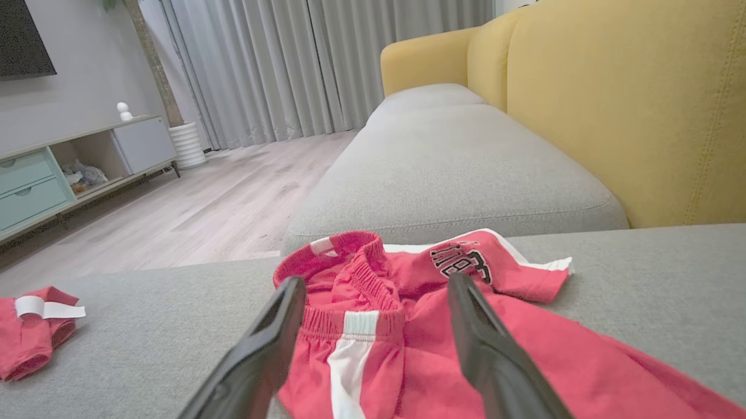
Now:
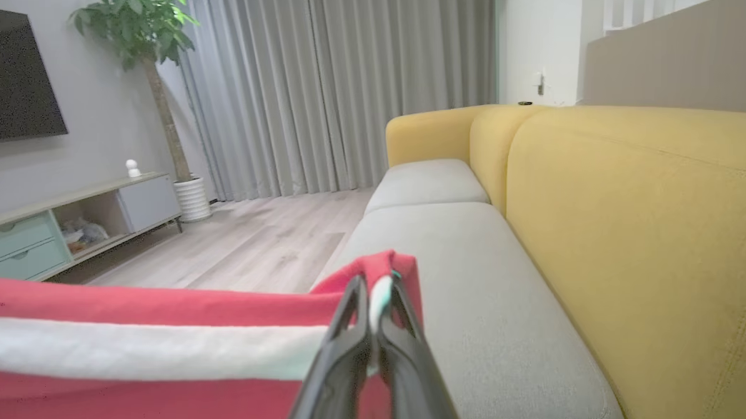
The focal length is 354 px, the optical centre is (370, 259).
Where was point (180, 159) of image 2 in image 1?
[171, 103]
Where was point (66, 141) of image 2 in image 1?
[54, 82]
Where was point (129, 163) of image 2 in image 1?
[120, 105]
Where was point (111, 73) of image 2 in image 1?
[93, 12]
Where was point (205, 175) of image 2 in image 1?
[197, 121]
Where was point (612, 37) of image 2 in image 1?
out of view
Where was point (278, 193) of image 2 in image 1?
[272, 138]
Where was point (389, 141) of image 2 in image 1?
[384, 69]
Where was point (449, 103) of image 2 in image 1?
[445, 30]
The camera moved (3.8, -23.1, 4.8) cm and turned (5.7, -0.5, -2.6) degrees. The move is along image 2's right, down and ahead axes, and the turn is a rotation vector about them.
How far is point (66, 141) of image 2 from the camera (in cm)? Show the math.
Match in image 1: (54, 82)
Lens distortion: too large to triangulate
Depth by eye ≈ 232.8 cm
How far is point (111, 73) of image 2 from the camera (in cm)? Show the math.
Match in image 1: (93, 12)
Lens distortion: too large to triangulate
Depth by eye ≈ 269.6 cm
